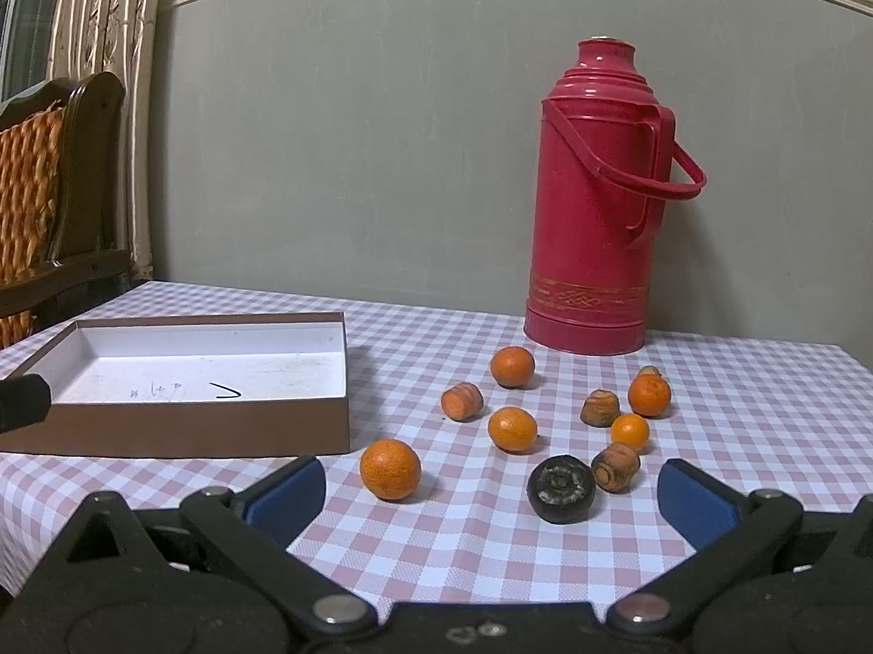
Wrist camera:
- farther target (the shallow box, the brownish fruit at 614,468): shallow box
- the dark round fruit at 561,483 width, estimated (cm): 4.1
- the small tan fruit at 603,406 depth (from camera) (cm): 41.7
